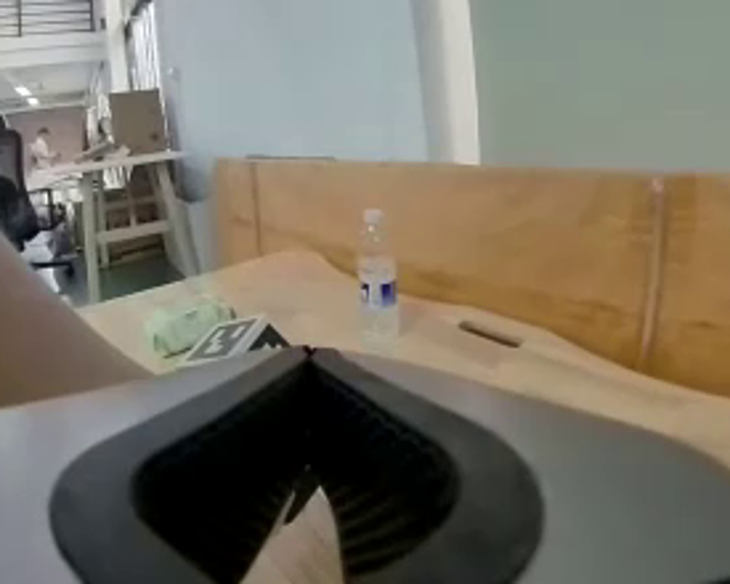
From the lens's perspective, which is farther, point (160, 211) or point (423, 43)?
point (160, 211)

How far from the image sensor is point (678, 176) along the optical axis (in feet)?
1.520

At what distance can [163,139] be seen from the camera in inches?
92.19

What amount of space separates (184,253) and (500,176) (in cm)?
159.4

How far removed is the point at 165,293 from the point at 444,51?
34.80 inches

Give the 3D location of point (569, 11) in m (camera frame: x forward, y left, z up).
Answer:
(0.625, -0.427, 0.519)

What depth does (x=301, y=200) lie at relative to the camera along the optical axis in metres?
1.190

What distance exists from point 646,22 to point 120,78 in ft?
19.989

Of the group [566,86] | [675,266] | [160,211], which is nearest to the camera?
[675,266]

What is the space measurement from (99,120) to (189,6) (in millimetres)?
4274

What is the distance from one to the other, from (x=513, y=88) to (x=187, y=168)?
2.110 m

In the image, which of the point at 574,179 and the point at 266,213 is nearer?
the point at 574,179

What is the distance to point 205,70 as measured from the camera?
1679 millimetres

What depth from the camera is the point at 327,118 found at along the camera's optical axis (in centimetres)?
105.0

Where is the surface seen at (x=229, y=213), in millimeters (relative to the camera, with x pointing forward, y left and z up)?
(1660, 586, 321)

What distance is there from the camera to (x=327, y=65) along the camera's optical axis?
968mm

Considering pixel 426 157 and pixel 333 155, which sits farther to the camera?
pixel 333 155

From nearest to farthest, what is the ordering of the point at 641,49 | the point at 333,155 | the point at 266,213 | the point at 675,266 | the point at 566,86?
the point at 675,266 → the point at 641,49 → the point at 566,86 → the point at 333,155 → the point at 266,213

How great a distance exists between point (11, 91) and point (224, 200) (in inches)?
244.39

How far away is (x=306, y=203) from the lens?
1172mm

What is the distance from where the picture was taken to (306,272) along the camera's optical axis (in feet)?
3.456

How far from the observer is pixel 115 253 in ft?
8.067

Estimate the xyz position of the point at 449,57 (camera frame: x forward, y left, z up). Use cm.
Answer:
(77.9, -20.2, 50.6)
